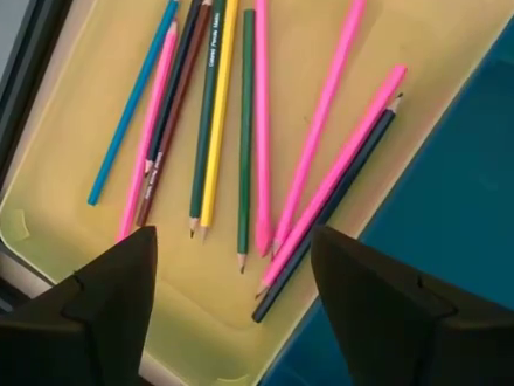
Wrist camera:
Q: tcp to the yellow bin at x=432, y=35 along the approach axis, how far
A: 14.2 centimetres
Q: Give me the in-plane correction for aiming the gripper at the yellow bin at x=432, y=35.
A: right by 12.7 centimetres, then up by 5.9 centimetres
